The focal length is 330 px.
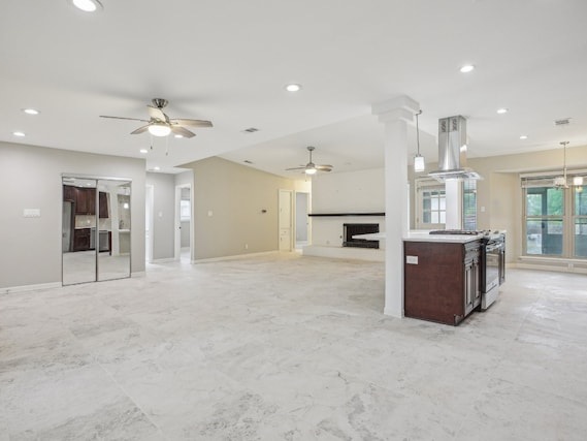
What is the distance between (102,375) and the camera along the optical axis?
7.89 ft

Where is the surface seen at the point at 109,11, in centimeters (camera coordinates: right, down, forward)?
(-114, -129, 202)

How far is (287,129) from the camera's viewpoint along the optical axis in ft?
16.1

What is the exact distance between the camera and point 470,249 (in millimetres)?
3705

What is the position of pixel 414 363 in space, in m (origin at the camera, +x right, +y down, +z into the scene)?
(0.94, 1.11, 2.58)

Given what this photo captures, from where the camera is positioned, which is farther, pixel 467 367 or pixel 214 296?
pixel 214 296

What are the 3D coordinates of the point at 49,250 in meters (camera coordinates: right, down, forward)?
(-4.11, 0.50, 5.46)

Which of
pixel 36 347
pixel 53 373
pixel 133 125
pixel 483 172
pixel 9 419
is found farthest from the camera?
pixel 483 172

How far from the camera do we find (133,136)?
195 inches

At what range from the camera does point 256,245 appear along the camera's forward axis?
9813 mm

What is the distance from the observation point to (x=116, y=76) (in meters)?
2.94

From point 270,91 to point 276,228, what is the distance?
7.30 m

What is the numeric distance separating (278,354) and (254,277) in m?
3.63

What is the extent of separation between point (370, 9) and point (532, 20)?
112 cm

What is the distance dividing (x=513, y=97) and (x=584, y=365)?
2.76m

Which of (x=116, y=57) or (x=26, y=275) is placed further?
(x=26, y=275)

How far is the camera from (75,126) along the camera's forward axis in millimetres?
4348

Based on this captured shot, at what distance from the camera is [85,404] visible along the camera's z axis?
2.03 meters

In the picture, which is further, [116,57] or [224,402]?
[116,57]

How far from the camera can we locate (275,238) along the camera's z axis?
10.5m

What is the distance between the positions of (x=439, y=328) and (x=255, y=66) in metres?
3.10

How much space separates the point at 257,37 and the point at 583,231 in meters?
7.83

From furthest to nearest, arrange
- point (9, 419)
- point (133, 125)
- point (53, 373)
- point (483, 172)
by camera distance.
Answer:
point (483, 172) → point (133, 125) → point (53, 373) → point (9, 419)
